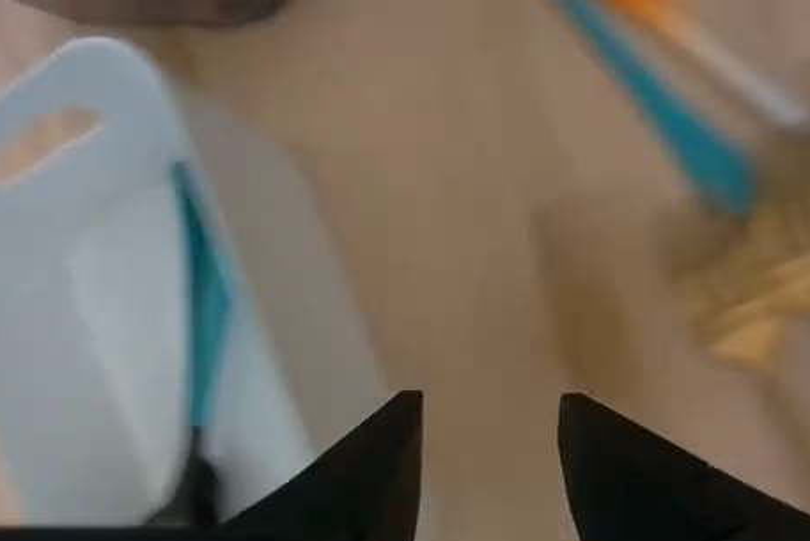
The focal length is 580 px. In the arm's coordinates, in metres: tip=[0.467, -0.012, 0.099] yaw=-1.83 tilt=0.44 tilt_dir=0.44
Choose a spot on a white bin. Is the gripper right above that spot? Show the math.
White bin: at (32, 265)
Spot straight below the gripper: (560, 375)
Offset right in the image ≈ -0.213 m
Offset up in the image ≈ 0.044 m
Image right, in the arm's axes = (cos(yaw), sin(yaw)) = (cos(-1.83), sin(-1.83)) = (-0.256, -0.967)
Image up, in the arm's axes = (-sin(yaw), cos(yaw)) = (0.967, -0.256)
Move = offset right * image right + offset up * image up = -0.213 * (-0.256, -0.967) + 0.044 * (0.967, -0.256) = (0.097, 0.195) m
Goal = tip + move = (0.467, -0.012) + (0.097, 0.195) = (0.564, 0.183) m
Distance to move = sqrt(0.097^2 + 0.195^2) = 0.218 m
Lined up (within 0.02 m)? 0.218 >= 0.02, so no
